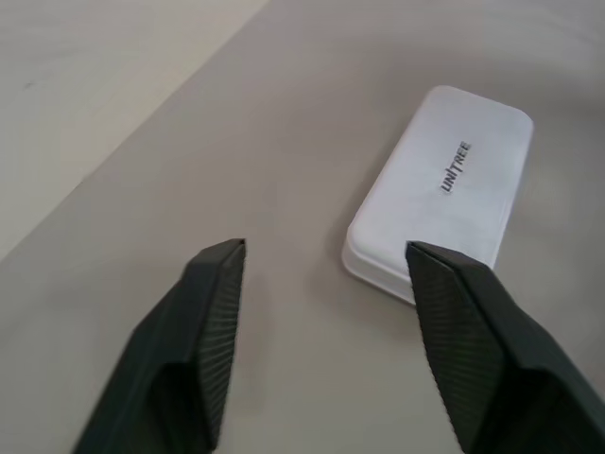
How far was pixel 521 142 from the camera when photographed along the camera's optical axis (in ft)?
0.685

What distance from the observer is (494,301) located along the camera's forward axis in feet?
0.219

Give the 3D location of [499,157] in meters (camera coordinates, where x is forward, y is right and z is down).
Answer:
(0.201, 0.107, -0.039)

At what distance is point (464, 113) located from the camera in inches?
8.61

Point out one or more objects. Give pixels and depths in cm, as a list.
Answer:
- case (440,188): 18.6 cm

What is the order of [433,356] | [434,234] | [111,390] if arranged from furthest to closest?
[434,234], [433,356], [111,390]

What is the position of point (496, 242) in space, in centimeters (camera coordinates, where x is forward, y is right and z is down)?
(17.2, 9.0, 0.7)

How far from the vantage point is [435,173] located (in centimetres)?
19.2

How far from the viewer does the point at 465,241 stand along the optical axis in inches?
6.70

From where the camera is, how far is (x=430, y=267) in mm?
85

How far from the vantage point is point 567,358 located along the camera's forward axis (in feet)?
0.199

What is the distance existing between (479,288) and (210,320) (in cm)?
5.0

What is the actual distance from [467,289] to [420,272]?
0.073ft

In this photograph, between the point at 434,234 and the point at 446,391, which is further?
the point at 434,234

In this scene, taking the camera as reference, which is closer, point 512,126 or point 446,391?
point 446,391

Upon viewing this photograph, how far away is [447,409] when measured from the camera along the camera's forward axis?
75mm

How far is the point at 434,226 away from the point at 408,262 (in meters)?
0.080
